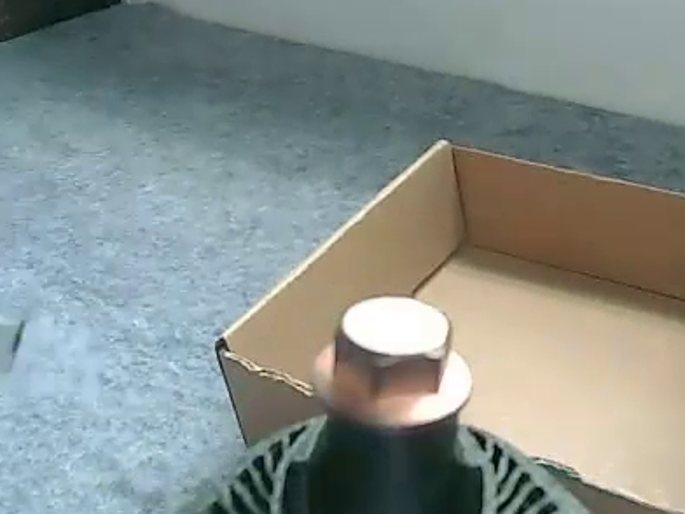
[request] Which has the lower depth value, pixel x=404, y=275 or the copper bolt seen at x=392, y=357?
[reply] the copper bolt seen at x=392, y=357
[request] What's the camera's distance to pixel x=486, y=483?
[reply] about 10.5 centimetres
[request] Given 40 centimetres, is pixel x=608, y=333 nearer the camera than that? Reply YES or NO.
[reply] YES
[request] How far is the copper bolt seen at x=392, y=357 from pixel x=481, y=383?
[reply] about 20.1 centimetres
